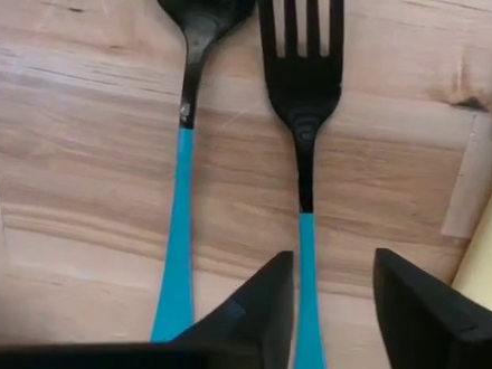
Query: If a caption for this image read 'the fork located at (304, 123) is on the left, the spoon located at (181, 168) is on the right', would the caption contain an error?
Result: yes
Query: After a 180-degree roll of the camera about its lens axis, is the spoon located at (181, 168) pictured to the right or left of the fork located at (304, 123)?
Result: right
